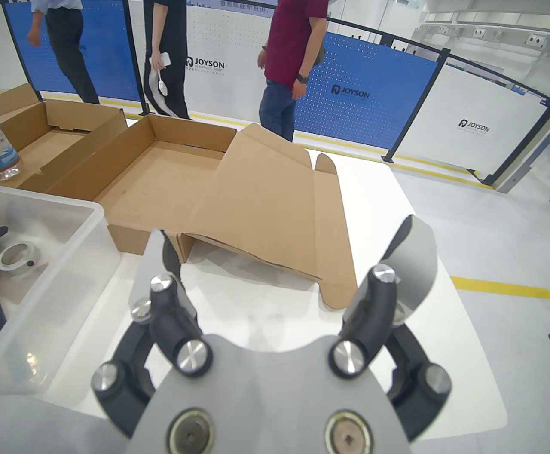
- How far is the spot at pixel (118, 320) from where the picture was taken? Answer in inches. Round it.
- ~9 inches
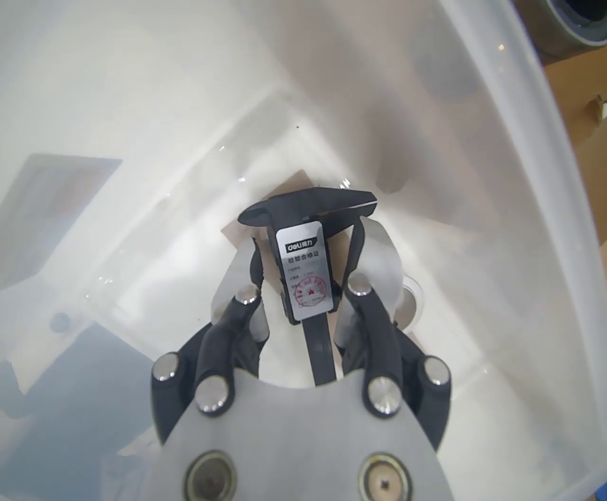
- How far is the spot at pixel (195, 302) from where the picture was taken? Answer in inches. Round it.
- ~6 inches
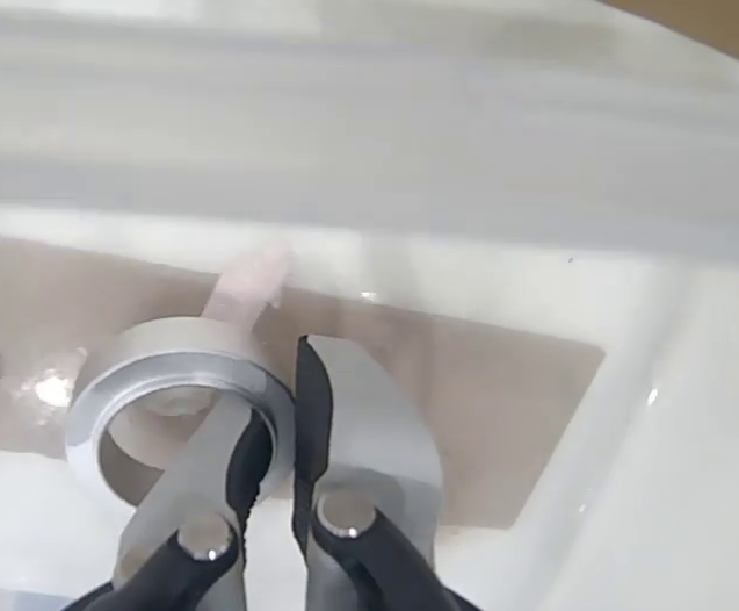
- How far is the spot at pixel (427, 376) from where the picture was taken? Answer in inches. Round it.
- ~6 inches
